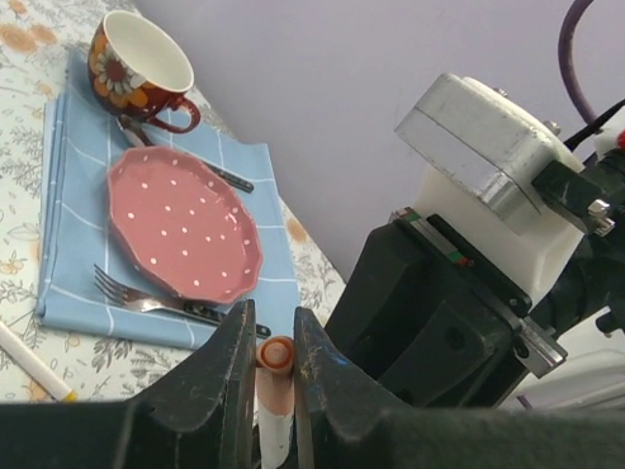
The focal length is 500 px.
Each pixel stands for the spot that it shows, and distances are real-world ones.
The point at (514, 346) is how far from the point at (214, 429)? Somewhere around 13.6 centimetres.
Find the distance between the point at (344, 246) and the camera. It's about 77.5 centimetres away.
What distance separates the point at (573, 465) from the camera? Roughly 3.2 centimetres from the viewpoint.
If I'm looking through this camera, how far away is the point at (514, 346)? That's 17.1 centimetres.
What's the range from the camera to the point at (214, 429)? About 6.2 centimetres from the camera.
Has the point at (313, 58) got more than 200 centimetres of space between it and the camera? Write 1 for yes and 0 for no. 0
